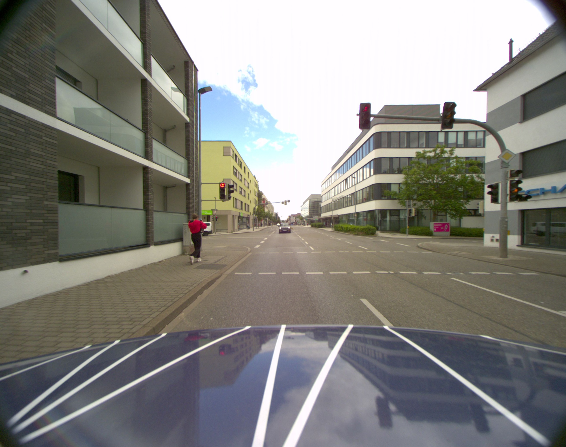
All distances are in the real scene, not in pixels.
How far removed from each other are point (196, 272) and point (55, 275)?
3008 millimetres

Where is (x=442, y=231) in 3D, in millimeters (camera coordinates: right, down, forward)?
(18703, 614, 23401)

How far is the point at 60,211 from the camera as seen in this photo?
4.19 meters

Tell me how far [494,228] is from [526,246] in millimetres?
2231

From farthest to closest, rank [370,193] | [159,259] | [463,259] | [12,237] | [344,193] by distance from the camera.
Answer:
[344,193]
[370,193]
[463,259]
[159,259]
[12,237]

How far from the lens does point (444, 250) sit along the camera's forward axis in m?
11.7

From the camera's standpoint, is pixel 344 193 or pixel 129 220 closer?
pixel 129 220

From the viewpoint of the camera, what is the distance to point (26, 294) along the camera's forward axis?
3.58 m

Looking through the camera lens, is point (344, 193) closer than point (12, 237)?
No

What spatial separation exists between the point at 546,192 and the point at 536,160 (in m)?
1.62

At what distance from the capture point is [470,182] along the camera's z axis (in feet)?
73.8

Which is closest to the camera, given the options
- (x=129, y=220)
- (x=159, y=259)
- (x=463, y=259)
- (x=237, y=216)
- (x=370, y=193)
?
(x=129, y=220)

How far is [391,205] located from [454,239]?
321 inches

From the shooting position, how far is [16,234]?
3.43 m

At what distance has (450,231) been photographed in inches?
927

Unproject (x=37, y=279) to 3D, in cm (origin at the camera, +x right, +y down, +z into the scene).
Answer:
(-465, 101, 375)

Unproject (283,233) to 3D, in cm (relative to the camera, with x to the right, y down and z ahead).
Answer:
(-6, 113, 2985)

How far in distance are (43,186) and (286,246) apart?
36.2 ft

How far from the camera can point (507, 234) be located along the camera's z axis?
10.1 metres

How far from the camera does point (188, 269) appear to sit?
6682mm

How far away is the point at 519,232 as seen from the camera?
970 cm

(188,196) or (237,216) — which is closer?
(188,196)

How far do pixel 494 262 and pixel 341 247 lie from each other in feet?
23.3
